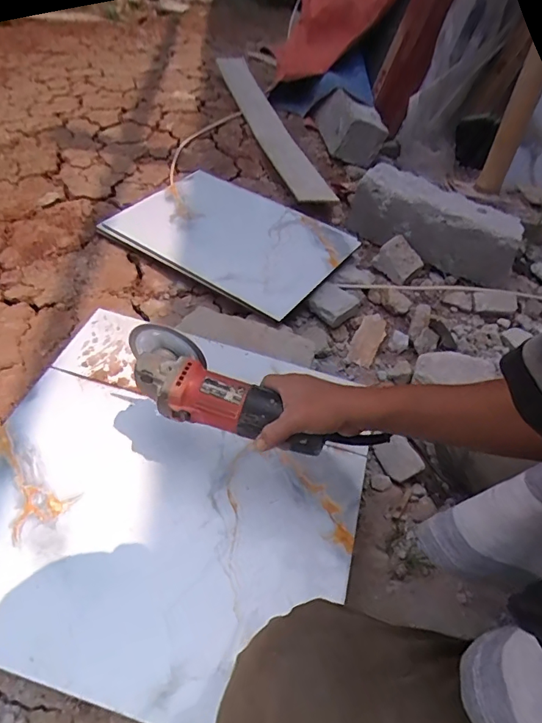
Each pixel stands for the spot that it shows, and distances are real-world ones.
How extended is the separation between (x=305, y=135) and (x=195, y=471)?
1555 mm

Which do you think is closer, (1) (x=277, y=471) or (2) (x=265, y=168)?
(1) (x=277, y=471)

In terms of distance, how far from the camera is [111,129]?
148.1 centimetres

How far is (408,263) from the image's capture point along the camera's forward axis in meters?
1.160

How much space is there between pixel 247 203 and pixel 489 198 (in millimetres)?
730

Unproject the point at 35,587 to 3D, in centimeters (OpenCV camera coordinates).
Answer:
(-25.9, 24.9, 51.3)

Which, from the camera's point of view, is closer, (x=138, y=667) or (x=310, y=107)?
(x=138, y=667)

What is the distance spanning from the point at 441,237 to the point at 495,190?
42.0 centimetres

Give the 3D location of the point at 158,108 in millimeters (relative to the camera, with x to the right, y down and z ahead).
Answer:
(-430, -970, 1773)

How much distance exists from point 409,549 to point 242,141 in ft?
4.897

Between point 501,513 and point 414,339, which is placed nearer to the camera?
point 501,513

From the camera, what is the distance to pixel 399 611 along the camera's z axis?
2.186ft

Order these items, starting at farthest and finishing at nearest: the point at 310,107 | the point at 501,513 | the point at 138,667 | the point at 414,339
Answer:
the point at 310,107, the point at 414,339, the point at 138,667, the point at 501,513

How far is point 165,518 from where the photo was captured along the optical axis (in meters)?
0.590

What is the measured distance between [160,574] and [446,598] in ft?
1.358

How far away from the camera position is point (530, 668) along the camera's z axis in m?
0.207

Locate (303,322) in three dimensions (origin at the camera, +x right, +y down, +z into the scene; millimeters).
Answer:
(72, -89, 1045)

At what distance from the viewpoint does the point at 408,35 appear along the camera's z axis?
1.579 metres

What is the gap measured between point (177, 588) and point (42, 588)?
0.482 feet

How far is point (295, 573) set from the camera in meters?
0.575

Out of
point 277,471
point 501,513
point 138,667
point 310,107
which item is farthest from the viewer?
point 310,107

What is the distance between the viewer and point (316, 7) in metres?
2.014

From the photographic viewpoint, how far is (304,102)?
186.3 centimetres
